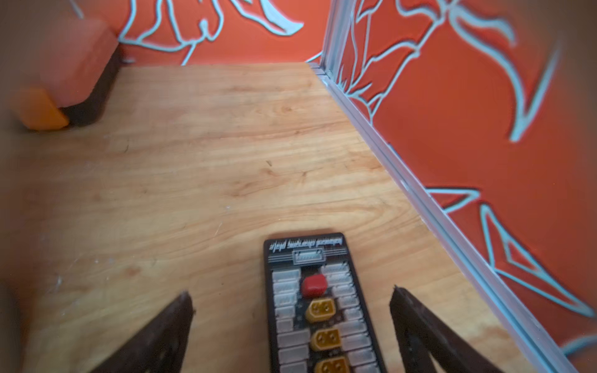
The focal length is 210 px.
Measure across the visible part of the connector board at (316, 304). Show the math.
Physical size ≈ 6.7 cm
Edges: (267, 308), (364, 302)
Apparent size = √((364 - 267)² + (308 - 302)²) = 97 px
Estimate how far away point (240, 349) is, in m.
0.136
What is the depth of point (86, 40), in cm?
27.0
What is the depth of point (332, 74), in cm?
47.4
